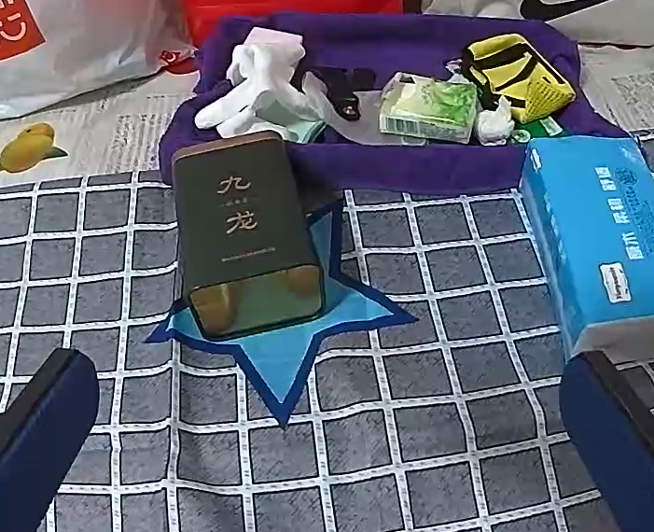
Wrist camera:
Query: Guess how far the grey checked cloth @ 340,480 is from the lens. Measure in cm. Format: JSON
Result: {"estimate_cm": 30.5}
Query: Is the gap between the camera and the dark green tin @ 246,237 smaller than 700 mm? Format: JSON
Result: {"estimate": true}
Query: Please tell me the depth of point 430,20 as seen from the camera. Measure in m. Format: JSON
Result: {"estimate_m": 0.530}
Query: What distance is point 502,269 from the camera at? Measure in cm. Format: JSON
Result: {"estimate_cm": 39.0}
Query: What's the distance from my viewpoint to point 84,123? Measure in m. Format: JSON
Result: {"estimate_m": 0.506}
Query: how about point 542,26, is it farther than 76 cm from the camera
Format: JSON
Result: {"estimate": false}
